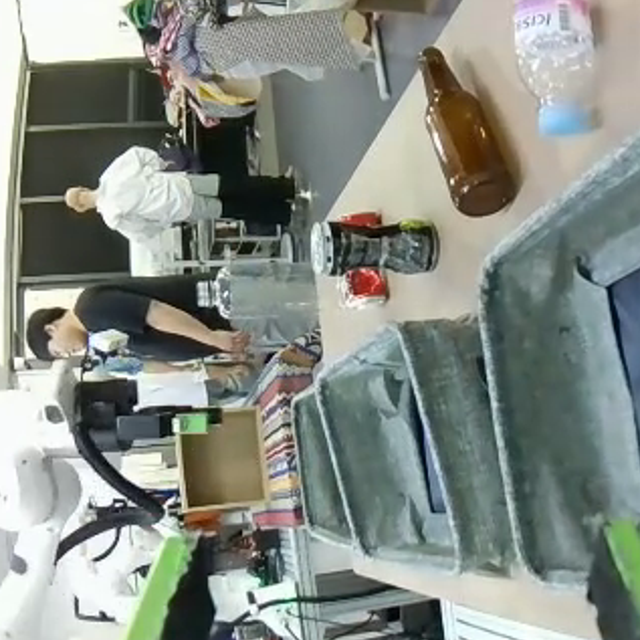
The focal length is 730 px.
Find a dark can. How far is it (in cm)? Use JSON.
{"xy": [382, 247], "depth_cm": 76.0}
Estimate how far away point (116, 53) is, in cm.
526.1
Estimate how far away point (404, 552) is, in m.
0.740
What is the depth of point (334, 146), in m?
4.224
